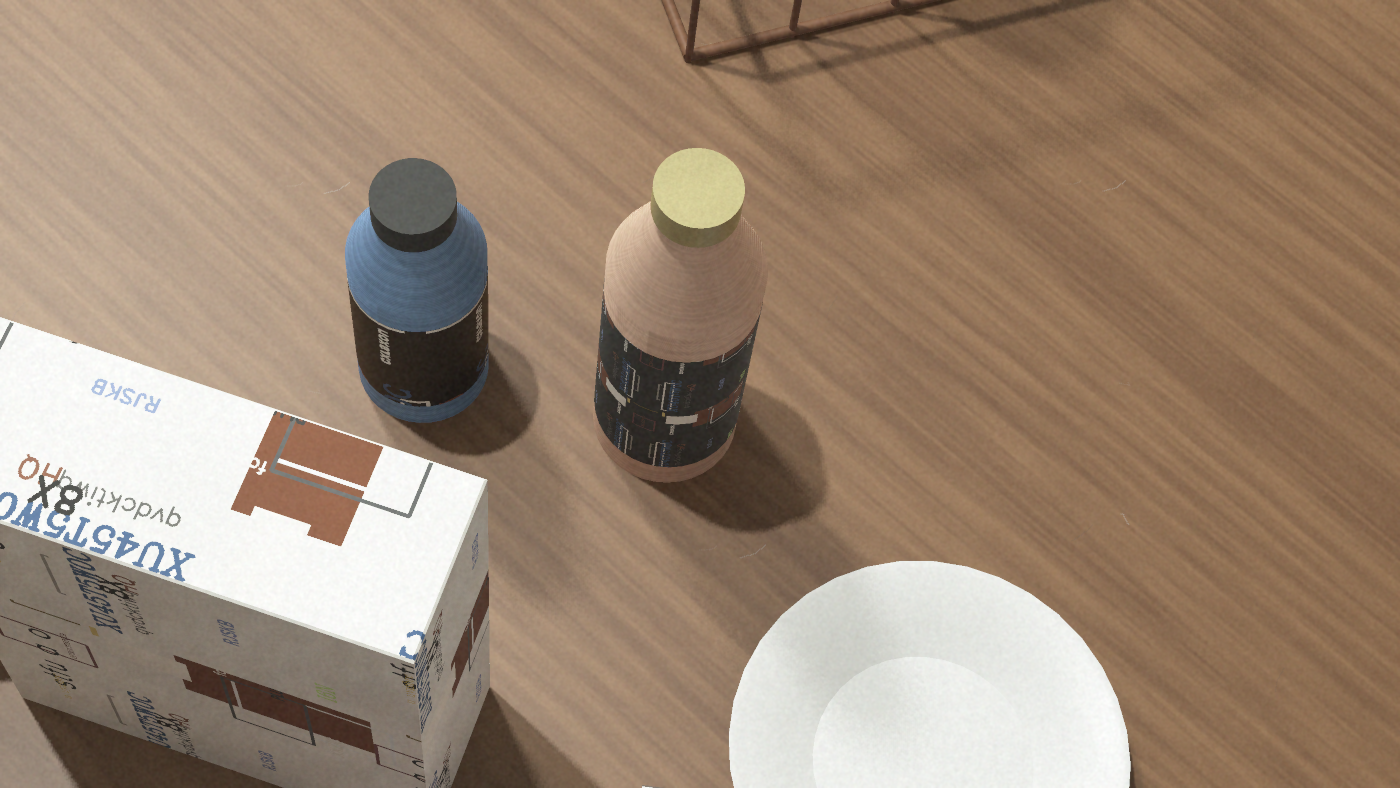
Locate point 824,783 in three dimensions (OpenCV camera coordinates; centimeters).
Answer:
(4.5, 14.2, 87.8)

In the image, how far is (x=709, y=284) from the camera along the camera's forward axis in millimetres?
801

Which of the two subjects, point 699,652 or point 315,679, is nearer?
point 315,679

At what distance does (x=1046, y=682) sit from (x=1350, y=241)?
9.63 inches

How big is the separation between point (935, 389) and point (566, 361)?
0.481 ft

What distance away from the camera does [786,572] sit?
916 mm

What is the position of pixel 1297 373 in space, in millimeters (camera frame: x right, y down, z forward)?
(241, -8, 969)

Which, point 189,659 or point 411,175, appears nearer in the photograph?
point 189,659

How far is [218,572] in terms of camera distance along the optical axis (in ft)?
2.272

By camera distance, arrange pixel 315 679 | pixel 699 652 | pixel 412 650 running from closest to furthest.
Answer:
pixel 412 650
pixel 315 679
pixel 699 652

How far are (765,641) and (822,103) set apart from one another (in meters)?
0.247

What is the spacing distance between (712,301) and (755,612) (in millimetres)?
153

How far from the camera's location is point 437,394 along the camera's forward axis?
2.985 ft

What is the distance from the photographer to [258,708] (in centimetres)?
78.2

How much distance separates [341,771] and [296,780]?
0.125ft

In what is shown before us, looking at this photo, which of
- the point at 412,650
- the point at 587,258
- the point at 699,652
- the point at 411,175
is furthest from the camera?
the point at 587,258

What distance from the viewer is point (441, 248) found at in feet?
2.737

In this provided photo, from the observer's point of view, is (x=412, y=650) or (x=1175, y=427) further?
(x=1175, y=427)

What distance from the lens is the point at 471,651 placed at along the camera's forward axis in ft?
2.635

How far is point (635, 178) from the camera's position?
98.4cm

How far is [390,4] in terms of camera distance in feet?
3.317

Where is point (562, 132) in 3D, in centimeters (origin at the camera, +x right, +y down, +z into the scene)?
(-5.7, -10.8, 99.1)

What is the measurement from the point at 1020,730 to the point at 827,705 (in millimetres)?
72
